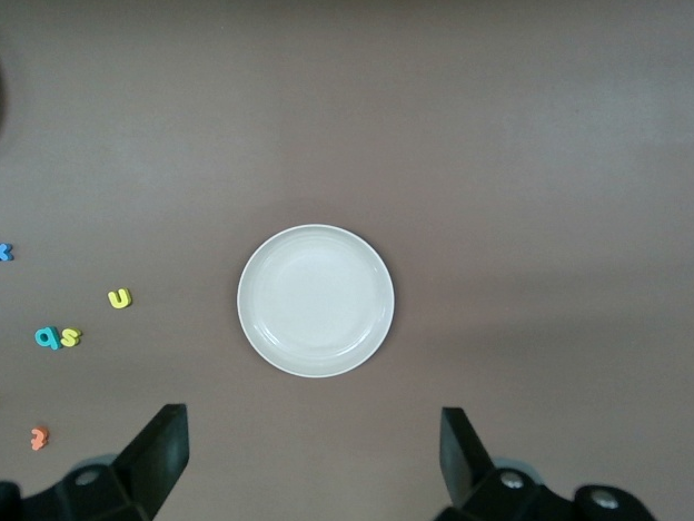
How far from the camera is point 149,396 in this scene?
0.591m

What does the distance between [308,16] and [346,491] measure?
0.634 m

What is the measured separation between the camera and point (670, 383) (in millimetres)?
581

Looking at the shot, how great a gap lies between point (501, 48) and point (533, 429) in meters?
0.504

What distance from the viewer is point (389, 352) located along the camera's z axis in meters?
0.579

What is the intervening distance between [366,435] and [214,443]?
0.701 feet

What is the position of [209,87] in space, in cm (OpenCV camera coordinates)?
(-17.2, -21.7, 53.6)

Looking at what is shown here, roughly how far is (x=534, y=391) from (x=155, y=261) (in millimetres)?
540

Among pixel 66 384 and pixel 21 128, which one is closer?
pixel 21 128

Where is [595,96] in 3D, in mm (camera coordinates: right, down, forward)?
(311, -206, 534)

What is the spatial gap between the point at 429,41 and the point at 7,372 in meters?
0.714

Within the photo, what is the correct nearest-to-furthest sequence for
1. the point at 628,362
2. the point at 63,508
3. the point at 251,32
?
the point at 63,508 < the point at 251,32 < the point at 628,362

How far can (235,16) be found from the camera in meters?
0.525

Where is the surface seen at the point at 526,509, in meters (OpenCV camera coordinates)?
(0.040, 0.055, 0.095)

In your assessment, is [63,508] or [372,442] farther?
[372,442]

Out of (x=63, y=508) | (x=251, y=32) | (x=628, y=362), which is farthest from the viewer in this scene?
(x=628, y=362)

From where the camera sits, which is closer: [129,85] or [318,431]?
[129,85]

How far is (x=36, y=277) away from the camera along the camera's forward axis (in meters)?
0.570

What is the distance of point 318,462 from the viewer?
0.602 m

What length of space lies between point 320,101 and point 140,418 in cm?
49.3

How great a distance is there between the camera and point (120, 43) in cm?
53.0

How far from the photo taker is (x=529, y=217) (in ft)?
1.820

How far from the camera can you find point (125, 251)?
1.852ft
